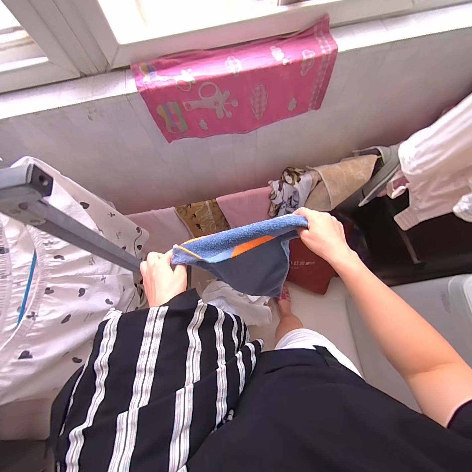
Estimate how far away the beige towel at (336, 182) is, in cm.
77.1
